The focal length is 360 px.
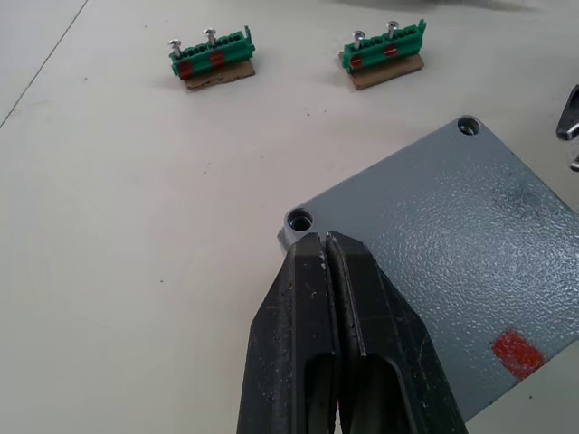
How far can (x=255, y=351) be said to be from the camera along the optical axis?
6.2cm

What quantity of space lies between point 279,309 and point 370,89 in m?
0.167

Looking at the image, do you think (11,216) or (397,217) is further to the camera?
(11,216)

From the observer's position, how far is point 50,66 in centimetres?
21.6

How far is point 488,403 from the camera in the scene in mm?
84

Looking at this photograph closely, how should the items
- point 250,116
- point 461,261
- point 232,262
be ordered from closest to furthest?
point 461,261 → point 232,262 → point 250,116

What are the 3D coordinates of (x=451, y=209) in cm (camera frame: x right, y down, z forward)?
(4.8, -0.2, 10.6)

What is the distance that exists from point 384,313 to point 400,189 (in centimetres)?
5.5

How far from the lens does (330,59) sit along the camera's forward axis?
0.210m

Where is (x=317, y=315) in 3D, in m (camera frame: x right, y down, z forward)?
(0.005, 0.018, 0.064)

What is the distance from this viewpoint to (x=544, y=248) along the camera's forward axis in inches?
3.88

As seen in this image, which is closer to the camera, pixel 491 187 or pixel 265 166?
pixel 491 187

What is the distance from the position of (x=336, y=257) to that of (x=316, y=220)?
2.6cm

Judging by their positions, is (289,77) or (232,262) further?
(289,77)

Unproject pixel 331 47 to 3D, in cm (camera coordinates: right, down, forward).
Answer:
(2.4, -10.2, 21.4)

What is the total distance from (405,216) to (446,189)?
0.052 ft

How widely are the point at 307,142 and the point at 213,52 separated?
74 mm

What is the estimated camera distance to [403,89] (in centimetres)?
19.8

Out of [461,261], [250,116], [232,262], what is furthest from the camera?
[250,116]

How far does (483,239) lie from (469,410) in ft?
0.149

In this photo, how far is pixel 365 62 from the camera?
0.195 meters

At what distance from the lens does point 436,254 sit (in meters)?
0.101

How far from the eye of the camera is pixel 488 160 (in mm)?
111
